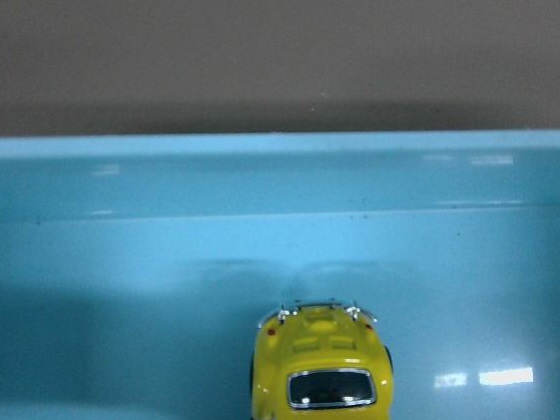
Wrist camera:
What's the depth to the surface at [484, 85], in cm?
Roughly 21.4 cm.
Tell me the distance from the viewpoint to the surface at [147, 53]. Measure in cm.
20.4 cm.
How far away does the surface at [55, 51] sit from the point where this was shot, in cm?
Its depth is about 20.2 cm.
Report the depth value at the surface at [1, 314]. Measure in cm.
Approximately 19.0 cm.
